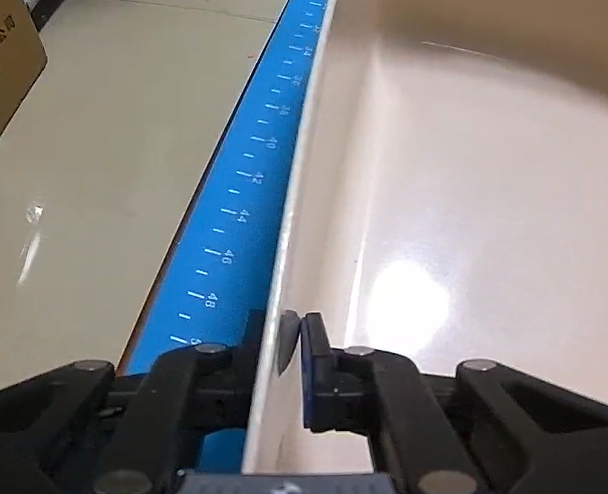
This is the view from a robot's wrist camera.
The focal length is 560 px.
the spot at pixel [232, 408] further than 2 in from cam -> yes
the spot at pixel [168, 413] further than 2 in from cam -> yes
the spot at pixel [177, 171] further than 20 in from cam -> yes
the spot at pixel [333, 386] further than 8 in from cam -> no
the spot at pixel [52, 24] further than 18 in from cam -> yes
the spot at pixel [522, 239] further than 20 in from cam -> no
